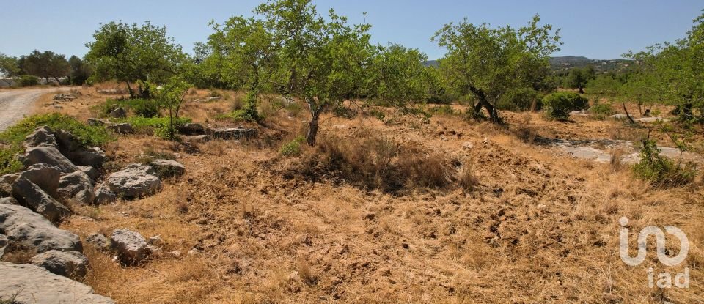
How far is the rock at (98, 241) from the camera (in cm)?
514.5
